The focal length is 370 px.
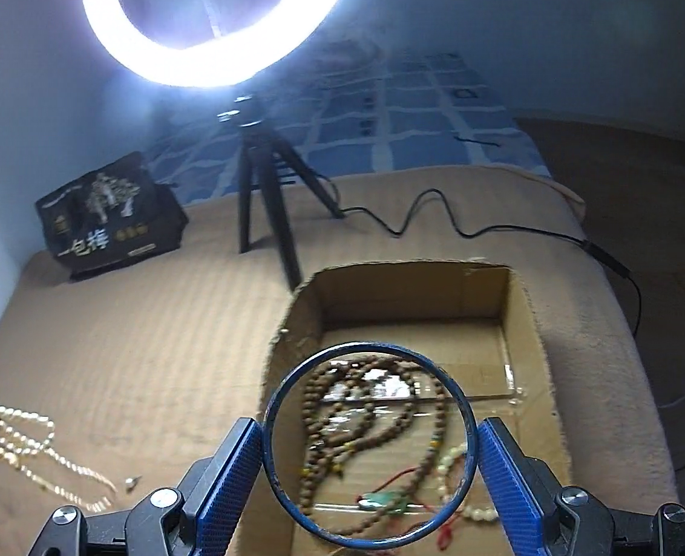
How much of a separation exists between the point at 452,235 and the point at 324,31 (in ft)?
2.672

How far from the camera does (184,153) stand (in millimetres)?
831

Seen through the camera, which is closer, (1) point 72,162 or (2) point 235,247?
(2) point 235,247

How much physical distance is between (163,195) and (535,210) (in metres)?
0.486

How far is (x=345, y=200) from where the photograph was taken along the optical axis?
1.594ft

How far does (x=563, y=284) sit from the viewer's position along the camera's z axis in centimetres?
32.4

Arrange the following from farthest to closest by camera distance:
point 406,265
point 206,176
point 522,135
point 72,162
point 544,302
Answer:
point 72,162 → point 206,176 → point 522,135 → point 544,302 → point 406,265

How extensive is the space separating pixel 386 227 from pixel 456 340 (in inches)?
6.97

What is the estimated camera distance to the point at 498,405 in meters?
0.244

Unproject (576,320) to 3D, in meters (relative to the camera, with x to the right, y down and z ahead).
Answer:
(0.213, 0.033, 0.292)

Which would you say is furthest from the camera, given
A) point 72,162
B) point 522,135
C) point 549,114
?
point 549,114

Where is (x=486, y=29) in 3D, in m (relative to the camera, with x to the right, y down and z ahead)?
(0.555, -1.046, 1.196)

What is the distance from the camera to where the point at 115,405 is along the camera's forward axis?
1.050 feet

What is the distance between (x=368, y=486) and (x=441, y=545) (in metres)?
0.065

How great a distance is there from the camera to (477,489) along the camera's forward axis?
8.03 inches

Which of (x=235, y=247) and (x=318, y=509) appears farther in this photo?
(x=235, y=247)

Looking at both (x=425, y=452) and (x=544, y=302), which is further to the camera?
(x=544, y=302)

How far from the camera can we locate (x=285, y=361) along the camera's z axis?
260 mm

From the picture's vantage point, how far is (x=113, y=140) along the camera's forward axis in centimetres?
87.8

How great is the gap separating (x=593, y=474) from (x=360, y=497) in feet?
0.560

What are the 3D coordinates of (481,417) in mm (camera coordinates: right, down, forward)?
(99, 99, 240)

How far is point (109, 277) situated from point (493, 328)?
0.524 metres

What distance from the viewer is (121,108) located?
2.938ft
